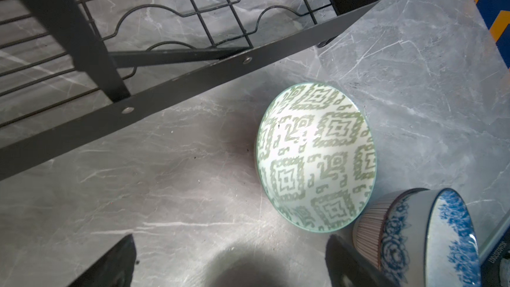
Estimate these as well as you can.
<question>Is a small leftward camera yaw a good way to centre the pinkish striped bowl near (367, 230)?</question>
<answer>no</answer>
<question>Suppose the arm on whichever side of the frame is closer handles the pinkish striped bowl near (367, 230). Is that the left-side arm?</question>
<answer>no</answer>
